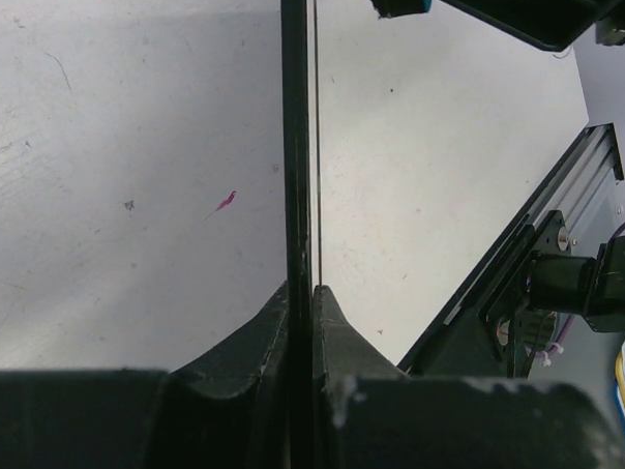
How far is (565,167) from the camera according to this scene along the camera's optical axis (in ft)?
1.820

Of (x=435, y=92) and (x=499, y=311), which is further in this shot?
(x=499, y=311)

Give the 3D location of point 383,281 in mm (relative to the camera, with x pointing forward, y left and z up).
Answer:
(355, -57, -37)

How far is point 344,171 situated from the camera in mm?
326

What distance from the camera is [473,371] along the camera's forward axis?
17.27 inches

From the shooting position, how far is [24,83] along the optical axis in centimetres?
20.6

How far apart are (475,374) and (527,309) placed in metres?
0.104

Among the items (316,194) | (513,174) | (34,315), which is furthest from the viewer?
(513,174)

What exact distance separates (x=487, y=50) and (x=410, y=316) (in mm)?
274

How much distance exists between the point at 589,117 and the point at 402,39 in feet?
1.400

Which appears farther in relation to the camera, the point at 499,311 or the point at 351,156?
the point at 499,311

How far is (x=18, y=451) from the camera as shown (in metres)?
0.031

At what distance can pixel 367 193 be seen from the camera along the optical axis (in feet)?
1.122

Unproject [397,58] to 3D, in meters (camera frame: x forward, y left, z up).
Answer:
(0.359, -0.069, 0.141)

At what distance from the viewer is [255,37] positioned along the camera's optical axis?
27.8 cm

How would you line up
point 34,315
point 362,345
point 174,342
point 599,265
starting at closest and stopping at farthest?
point 362,345
point 34,315
point 174,342
point 599,265

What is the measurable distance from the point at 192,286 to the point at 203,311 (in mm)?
16

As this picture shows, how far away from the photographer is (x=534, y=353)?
0.507 meters

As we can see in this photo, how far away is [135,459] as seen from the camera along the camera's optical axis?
0.031 metres

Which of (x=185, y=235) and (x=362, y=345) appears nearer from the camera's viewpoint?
(x=362, y=345)

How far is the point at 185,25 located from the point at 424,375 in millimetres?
329

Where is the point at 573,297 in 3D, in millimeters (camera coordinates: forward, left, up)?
(439, -262, -63)

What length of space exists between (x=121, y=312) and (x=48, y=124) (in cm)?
9.8
